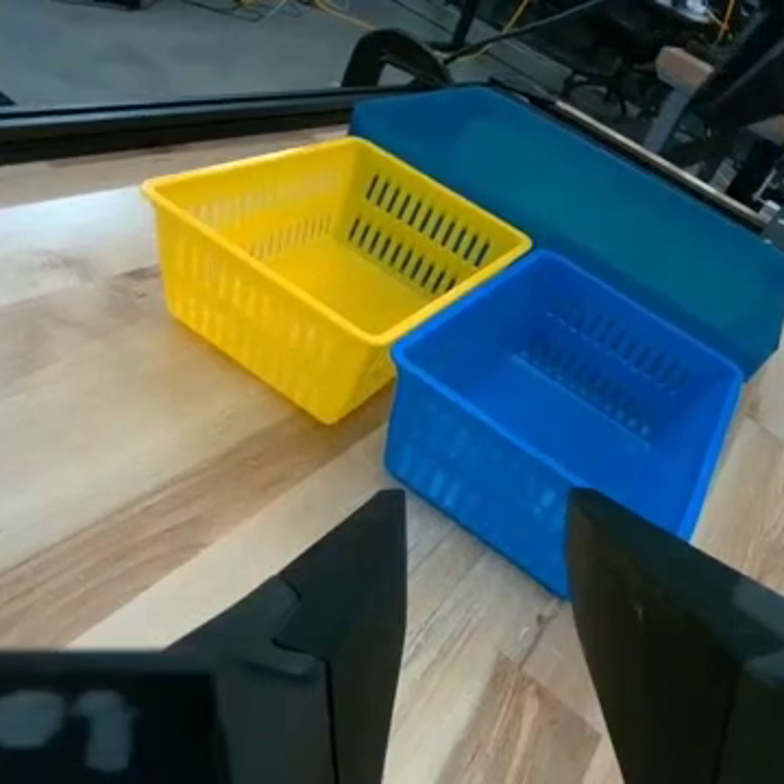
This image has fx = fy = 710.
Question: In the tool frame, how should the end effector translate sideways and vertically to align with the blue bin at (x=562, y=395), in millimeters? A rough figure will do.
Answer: 56 millimetres to the right, 64 millimetres down.

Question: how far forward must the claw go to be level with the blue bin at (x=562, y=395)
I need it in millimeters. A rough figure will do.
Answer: Around 239 millimetres.

